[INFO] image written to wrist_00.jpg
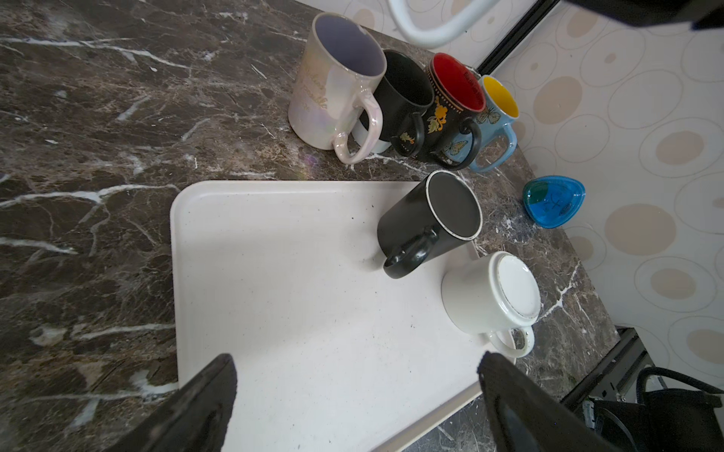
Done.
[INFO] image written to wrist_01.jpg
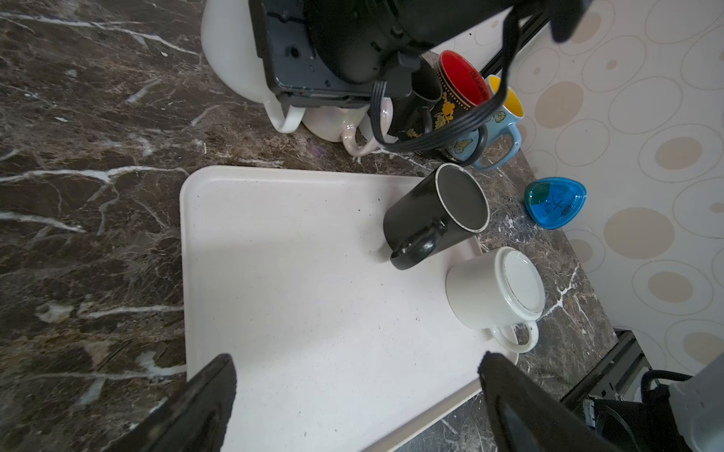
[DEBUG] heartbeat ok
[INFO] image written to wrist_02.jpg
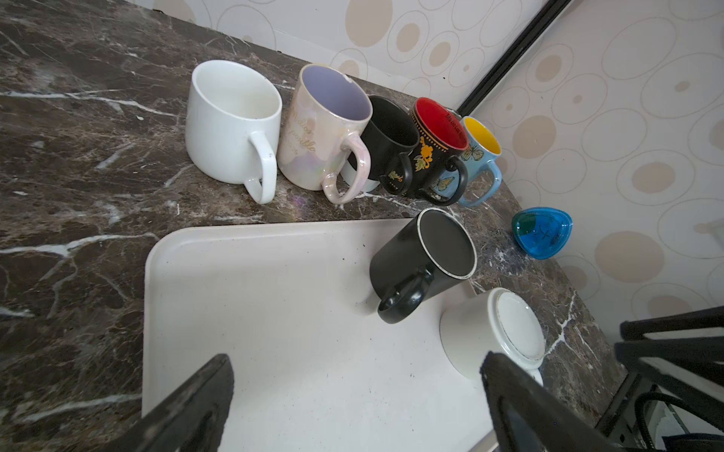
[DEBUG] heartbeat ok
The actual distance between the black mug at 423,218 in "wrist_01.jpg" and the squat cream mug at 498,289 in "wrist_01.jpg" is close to 11.0 centimeters.
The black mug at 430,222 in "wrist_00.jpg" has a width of 7.3 centimeters.
